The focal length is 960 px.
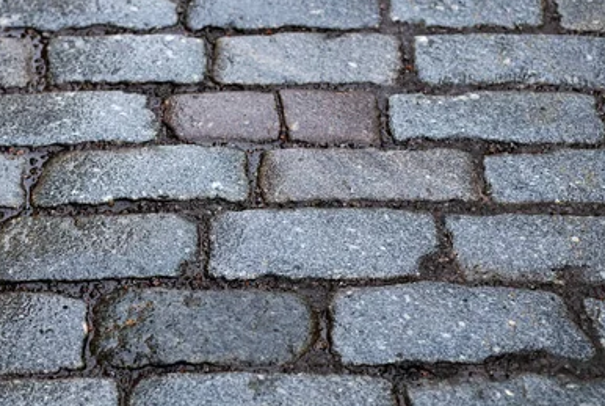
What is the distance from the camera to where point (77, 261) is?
239cm

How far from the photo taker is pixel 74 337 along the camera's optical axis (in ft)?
7.35

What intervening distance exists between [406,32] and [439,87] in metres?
0.27

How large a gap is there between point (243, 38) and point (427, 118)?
2.14ft

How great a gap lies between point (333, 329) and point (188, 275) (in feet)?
1.28

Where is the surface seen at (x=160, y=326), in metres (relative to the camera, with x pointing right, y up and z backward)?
(-0.34, -0.30, -2.27)

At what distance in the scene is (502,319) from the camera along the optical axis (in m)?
2.34

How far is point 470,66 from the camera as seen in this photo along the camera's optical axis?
2.98 m

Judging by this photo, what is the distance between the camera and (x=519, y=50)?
10.00ft

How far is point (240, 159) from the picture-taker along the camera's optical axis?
2.68 m

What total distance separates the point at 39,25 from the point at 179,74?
0.52 metres

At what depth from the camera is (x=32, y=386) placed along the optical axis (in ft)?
6.99

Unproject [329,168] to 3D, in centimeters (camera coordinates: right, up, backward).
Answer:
(8, 10, -268)

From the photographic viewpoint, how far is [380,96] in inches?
114

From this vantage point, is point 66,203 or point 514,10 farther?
point 514,10

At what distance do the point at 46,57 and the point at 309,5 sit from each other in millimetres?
877

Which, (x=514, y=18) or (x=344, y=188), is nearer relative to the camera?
(x=344, y=188)

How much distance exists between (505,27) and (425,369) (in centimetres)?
136

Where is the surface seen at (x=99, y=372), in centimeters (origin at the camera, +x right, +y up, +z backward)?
(-47, -39, -218)

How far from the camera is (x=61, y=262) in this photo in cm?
239

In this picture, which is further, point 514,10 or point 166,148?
point 514,10
